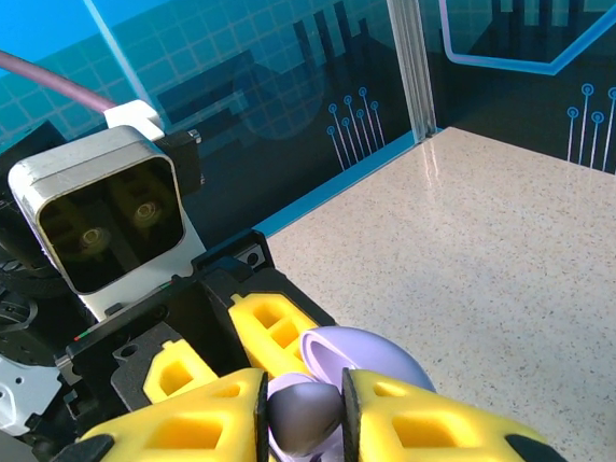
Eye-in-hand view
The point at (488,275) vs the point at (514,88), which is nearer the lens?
the point at (488,275)
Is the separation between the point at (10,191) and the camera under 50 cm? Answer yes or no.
yes
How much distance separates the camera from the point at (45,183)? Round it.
approx. 11 cm
